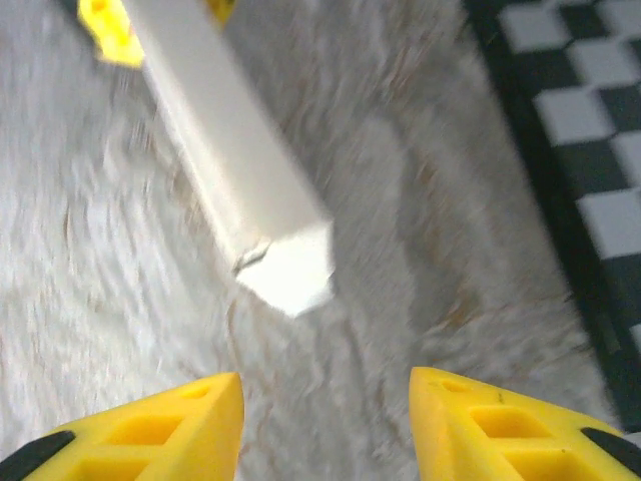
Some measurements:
Q1. How far from the camera would you say the spot at x=0, y=238 is?
A1. 10.3 inches

Q2. which is deeper the spot at x=65, y=245 or the spot at x=301, y=224
A2. the spot at x=65, y=245

Q3. Range to the spot at x=397, y=210?
A3. 10.9 inches

Q4. What's the 3D distance the spot at x=301, y=224 to the spot at x=397, y=210?
A4. 6.6 inches

Q5. How far is it from the spot at x=548, y=57 over to the spot at x=0, y=238?
A5. 15.8 inches

Q6. The spot at x=457, y=190 is how far from the camera?
A6. 11.2 inches

